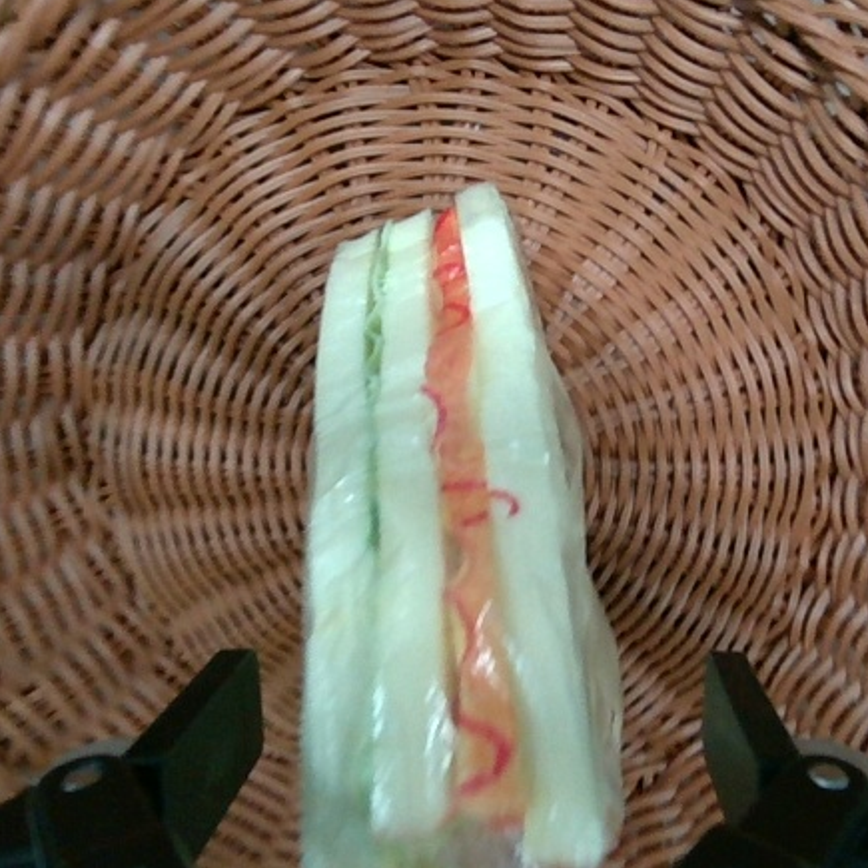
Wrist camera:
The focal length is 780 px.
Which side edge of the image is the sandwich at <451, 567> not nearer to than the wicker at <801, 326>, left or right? right
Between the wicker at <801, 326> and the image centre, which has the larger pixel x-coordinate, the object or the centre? the object
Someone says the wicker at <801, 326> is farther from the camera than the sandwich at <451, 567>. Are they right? yes
